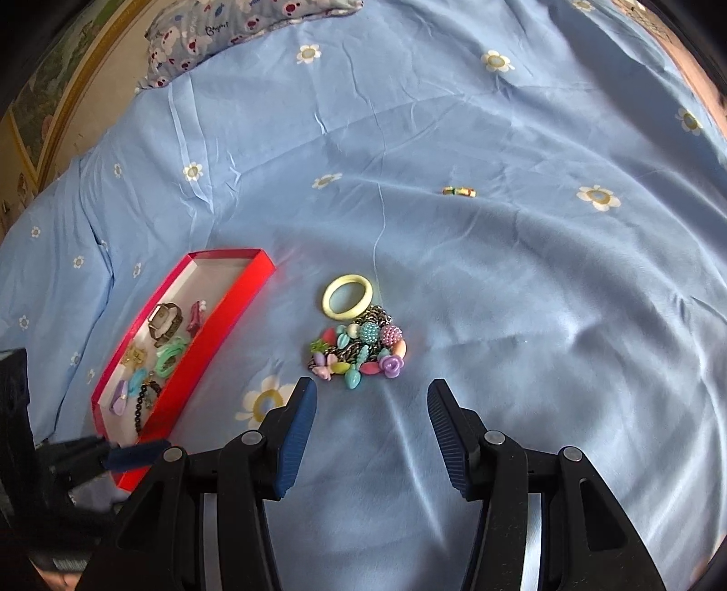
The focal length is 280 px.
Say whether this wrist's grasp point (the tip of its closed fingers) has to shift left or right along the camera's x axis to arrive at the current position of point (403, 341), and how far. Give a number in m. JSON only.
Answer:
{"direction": "right", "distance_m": 0.019}

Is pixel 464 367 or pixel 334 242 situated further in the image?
pixel 334 242

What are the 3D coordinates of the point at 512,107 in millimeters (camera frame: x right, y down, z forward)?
(200, -285, 276)

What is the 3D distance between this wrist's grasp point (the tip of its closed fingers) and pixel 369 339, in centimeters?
4.4

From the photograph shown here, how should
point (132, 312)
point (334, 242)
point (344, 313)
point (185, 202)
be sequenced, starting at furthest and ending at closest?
point (185, 202)
point (132, 312)
point (334, 242)
point (344, 313)

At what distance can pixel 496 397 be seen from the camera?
0.123 meters

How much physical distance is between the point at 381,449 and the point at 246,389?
11.7cm

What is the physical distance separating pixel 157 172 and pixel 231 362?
55.6cm

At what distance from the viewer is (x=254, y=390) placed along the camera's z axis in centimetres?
18.6

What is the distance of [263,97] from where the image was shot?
38.0cm

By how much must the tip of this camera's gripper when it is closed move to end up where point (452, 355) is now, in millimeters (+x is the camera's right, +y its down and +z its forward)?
(44, -12, 19)

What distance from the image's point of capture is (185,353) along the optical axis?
0.667 feet

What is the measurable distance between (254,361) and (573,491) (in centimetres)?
21.3

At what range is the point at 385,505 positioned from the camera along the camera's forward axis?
107 millimetres

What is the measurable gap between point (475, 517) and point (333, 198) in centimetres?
32.3

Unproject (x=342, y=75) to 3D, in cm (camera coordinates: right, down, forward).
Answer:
(-4.6, -39.8, 34.4)

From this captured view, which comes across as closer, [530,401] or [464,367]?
[530,401]

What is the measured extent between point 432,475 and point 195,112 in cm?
68.9

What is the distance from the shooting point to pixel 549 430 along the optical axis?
0.100 metres

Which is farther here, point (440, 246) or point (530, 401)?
point (440, 246)

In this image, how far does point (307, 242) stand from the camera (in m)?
0.265

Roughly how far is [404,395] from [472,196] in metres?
0.174

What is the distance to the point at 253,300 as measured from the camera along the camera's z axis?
0.258m

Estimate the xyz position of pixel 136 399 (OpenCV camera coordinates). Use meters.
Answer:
(-0.274, 0.104, 0.231)

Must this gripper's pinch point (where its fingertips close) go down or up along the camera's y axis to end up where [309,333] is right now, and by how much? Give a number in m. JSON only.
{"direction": "up", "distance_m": 0.020}

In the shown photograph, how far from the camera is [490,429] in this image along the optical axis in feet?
0.375

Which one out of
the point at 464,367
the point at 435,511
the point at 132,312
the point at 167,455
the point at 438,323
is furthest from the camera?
the point at 132,312
